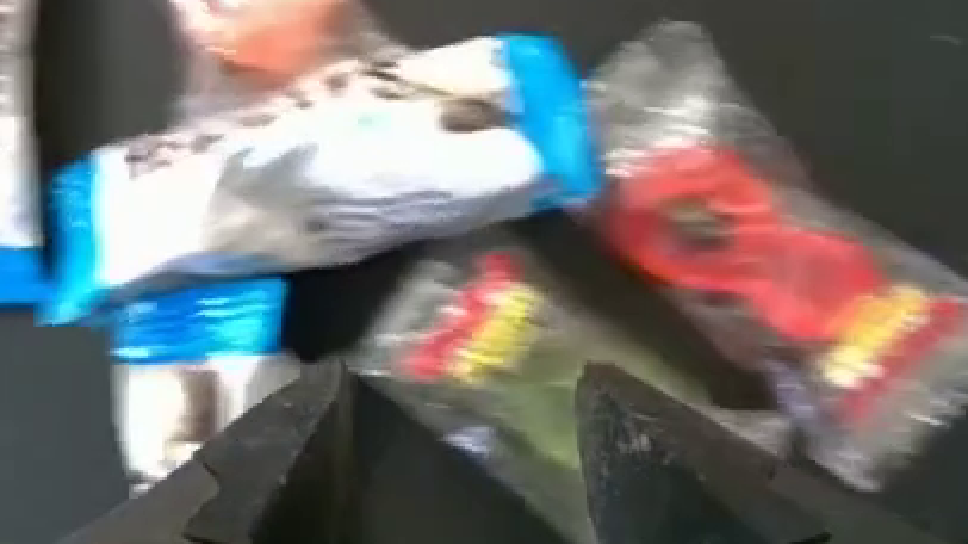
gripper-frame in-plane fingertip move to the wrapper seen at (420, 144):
7 mm left / 32 mm up.
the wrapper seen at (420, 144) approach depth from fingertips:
25 mm.
